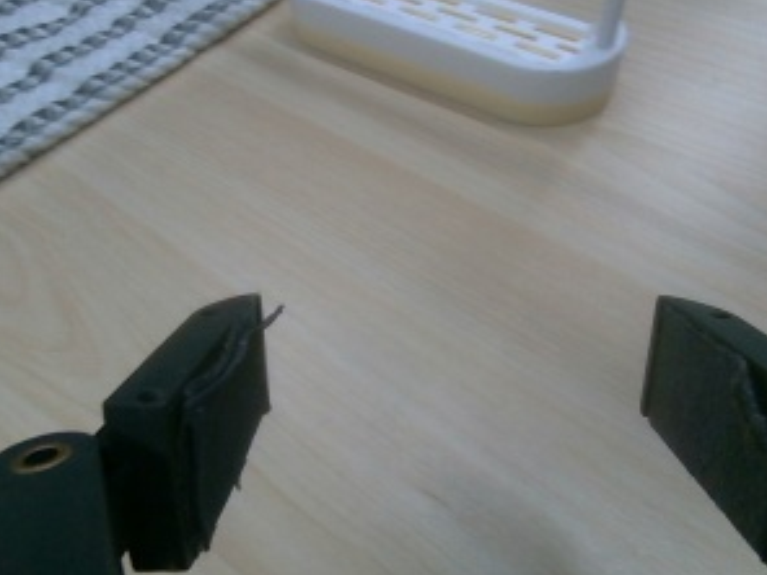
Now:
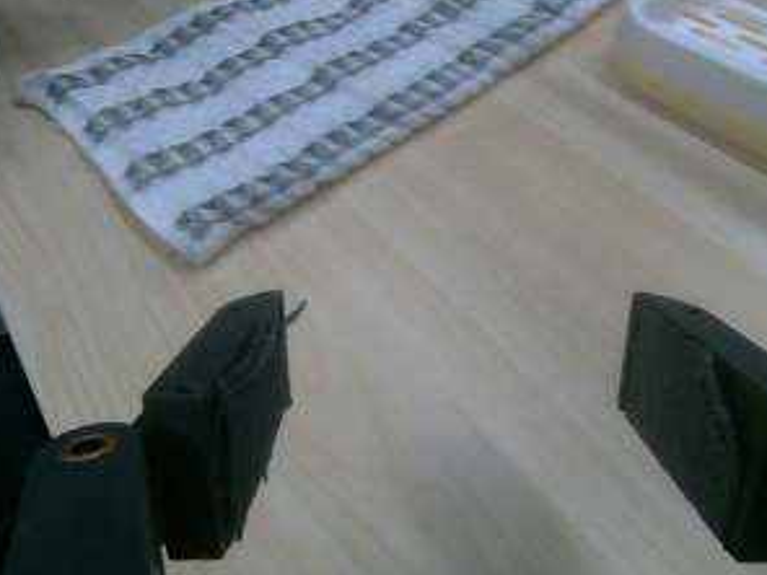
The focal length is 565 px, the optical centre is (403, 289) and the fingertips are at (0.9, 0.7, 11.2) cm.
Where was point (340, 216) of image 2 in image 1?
[53, 177]
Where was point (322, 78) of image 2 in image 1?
[38, 71]
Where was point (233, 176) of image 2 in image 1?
out of view
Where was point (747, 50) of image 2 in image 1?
[389, 2]
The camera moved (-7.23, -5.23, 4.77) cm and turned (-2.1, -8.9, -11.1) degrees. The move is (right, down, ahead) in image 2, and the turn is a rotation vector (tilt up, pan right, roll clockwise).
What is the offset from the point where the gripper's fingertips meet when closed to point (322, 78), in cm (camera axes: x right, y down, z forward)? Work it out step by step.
Match in image 1: (38, 71)
Lens distortion: small
Corrected for the turn = (38, 71) rotated by (2.1, 8.9, 11.1) degrees = (193, 10)
Parallax in x = 193 - 322 = -129 px
Pixels from centre = 193 - 403 = -210 px
Depth = (focal length × move right - pixels from centre × move ahead) / parallax = (565 × (-7.23) - (-210) × 4.77) / (-129) = (-4084.95 - (-1001.7)) / (-129) = -3083.25 / (-129) = 23.9 cm
Right of the camera = (x - centre x) × depth / focal length = (322 - 403) × 23.9 / 565 = -3.4 cm
Down from the camera = (y - centre y) × depth / focal length = (78 - 289) × 23.9 / 565 = -8.9 cm
Offset = (right, down, depth) - fingertips = (-3.4, -8.9, 23.9) - (0.9, 0.7, 11.2) = (-4.3, -9.6, 12.7) cm
Between the fingers? no
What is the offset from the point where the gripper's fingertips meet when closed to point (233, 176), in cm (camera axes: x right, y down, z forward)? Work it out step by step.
Match in image 1: out of view, so can't triangulate
Estimated depth ≈ 19.9 cm
Right of the camera = (x - centre x) × depth / focal length = (233 - 403) × 19.9 / 565 = -6.0 cm
Down from the camera = (y - centre y) × depth / focal length = (176 - 289) × 19.9 / 565 = -4.0 cm
Offset = (right, down, depth) - fingertips = (-6.0, -4.0, 19.9) - (0.9, 0.7, 11.2) = (-6.9, -4.7, 8.7) cm
Between the fingers? no
